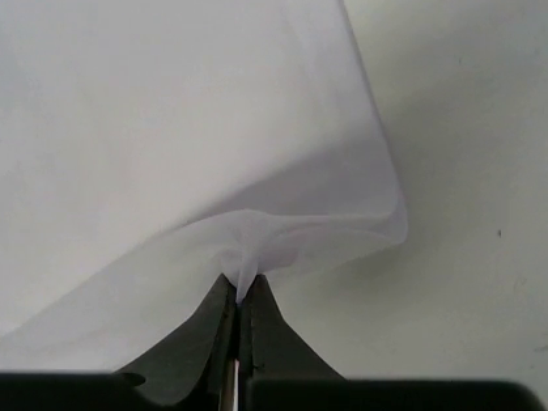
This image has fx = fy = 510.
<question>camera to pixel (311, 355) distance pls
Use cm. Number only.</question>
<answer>8.8</answer>
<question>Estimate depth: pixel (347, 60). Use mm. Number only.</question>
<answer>193</answer>
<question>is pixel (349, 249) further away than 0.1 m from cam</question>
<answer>Yes.</answer>
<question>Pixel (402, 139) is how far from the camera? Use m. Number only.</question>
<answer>0.202</answer>
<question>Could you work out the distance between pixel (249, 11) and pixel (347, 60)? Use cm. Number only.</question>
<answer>4.0</answer>
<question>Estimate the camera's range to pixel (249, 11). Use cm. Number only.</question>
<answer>18.9</answer>
